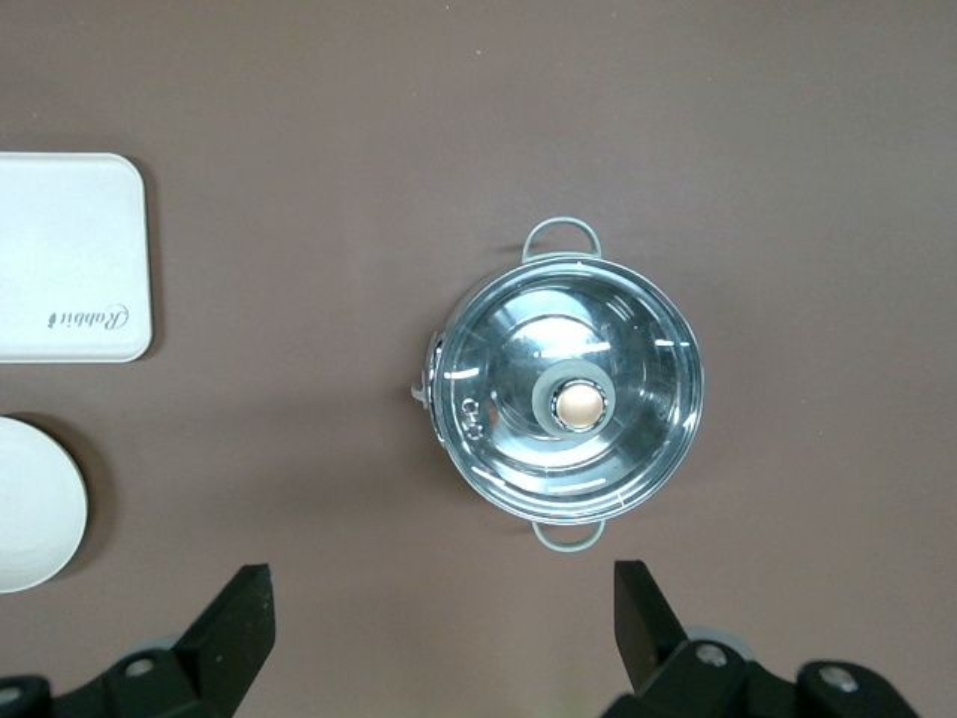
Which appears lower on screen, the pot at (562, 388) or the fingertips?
The fingertips
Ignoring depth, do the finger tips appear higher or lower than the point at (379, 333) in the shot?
Lower
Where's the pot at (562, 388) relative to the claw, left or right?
Right
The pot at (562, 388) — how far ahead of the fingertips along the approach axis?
0.306 meters
